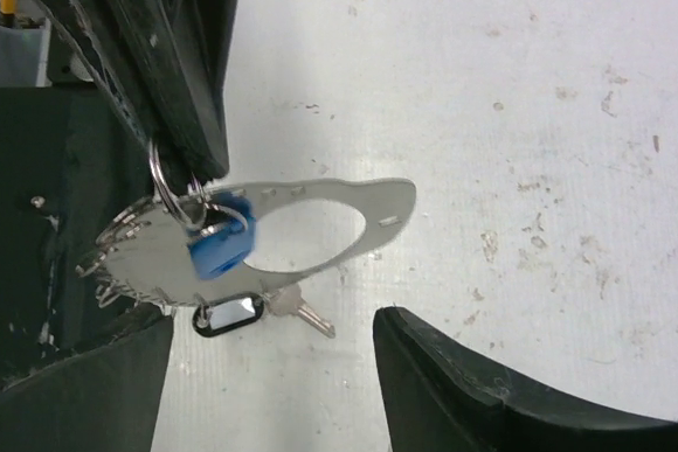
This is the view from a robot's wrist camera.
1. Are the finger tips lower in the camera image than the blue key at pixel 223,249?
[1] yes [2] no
[1] yes
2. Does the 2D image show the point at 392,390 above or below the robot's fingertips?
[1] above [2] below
[2] below
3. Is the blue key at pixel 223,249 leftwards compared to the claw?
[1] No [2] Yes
[2] Yes
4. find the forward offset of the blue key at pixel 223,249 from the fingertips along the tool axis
0.2 in
